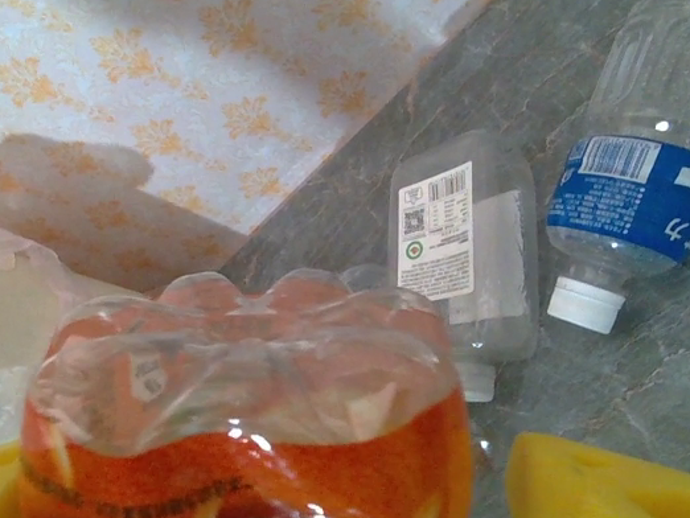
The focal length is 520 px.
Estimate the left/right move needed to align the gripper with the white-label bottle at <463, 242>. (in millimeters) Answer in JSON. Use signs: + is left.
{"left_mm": -99}
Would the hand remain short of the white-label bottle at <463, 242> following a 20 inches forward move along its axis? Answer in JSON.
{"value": false}
